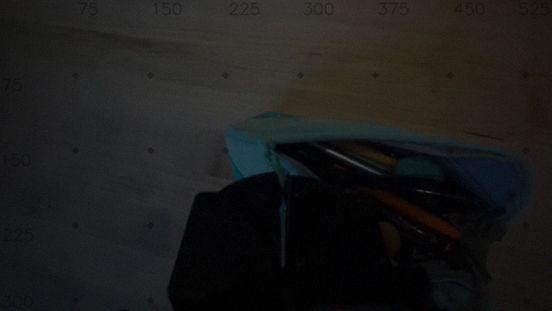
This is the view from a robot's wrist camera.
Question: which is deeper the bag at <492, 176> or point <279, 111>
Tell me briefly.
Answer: Of the two, the bag at <492, 176> and point <279, 111>, the farther is point <279, 111>.

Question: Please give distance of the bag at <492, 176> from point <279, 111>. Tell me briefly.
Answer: As the crow flies, the bag at <492, 176> to point <279, 111> is 19 cm.

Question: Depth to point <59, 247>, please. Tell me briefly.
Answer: Seen from the camera, point <59, 247> lies at a depth of 34 cm.

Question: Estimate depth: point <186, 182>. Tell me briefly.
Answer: From the viewpoint of this photo, point <186, 182> is 33 cm away.

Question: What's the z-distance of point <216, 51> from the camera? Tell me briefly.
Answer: Point <216, 51> sits 35 cm from the camera.

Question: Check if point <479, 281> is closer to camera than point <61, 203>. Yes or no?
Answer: Yes

